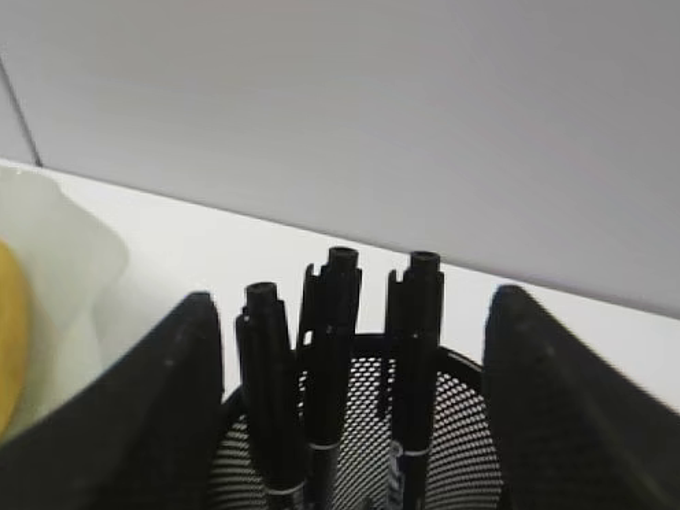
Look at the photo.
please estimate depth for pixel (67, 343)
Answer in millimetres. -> about 263 mm
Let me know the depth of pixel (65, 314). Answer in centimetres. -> about 27.0 cm
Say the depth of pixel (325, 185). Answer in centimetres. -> about 31.4 cm
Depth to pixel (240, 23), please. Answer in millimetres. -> about 269 mm
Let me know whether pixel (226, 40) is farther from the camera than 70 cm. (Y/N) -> N
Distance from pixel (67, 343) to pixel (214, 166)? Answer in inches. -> about 4.2 in
